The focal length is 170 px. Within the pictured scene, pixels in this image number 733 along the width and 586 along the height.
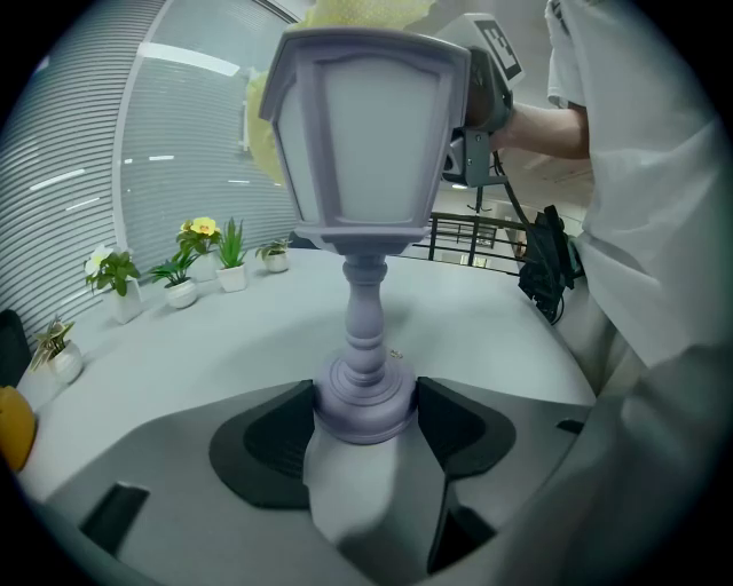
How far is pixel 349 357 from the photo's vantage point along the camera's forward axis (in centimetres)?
8.0

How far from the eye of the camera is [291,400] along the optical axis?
0.064 metres

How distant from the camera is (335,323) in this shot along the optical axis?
0.203m

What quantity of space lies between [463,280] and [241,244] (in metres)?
0.454

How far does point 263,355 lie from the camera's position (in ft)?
0.485

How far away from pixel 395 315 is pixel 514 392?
152mm

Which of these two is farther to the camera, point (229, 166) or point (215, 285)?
point (229, 166)

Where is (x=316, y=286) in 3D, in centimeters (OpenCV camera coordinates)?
(-9.1, -1.4, 30.8)

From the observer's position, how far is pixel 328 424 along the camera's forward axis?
0.310ft

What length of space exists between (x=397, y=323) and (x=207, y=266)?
462 millimetres

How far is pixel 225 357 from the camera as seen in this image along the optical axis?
13.8cm

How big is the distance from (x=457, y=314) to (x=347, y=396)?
195 millimetres

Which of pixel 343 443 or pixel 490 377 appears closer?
pixel 343 443

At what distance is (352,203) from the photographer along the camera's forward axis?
4.4cm

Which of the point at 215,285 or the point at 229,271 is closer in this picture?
the point at 229,271

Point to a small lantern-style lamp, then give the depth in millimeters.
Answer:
(367,139), 35 millimeters

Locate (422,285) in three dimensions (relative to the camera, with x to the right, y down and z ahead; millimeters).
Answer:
(105, -16, 315)

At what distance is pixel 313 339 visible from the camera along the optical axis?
6.86 inches
